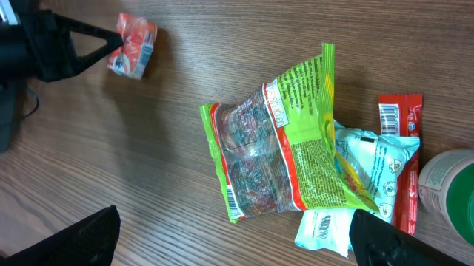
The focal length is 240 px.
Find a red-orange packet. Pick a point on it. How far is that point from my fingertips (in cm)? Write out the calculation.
Where the fingertips would meet: at (234, 220), depth: about 9.5 cm
Red-orange packet: at (129, 58), depth: about 30.3 cm
Ahead = object depth - fingertip depth = 30.3 - 9.5 = 20.8 cm
Right of the fingertips: about -13.4 cm
Down from the fingertips: about -12.8 cm
Distance = sqrt(ahead^2 + right^2 + down^2) = sqrt(20.8^2 + (-13.4)^2 + (-12.8)^2) = 27.9 cm
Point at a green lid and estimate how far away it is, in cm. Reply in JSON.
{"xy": [460, 199], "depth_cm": 14.9}
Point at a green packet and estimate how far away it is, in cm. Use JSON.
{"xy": [284, 172], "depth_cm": 22.0}
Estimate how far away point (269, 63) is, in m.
0.265
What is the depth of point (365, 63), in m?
0.231
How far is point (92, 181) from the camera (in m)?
0.361
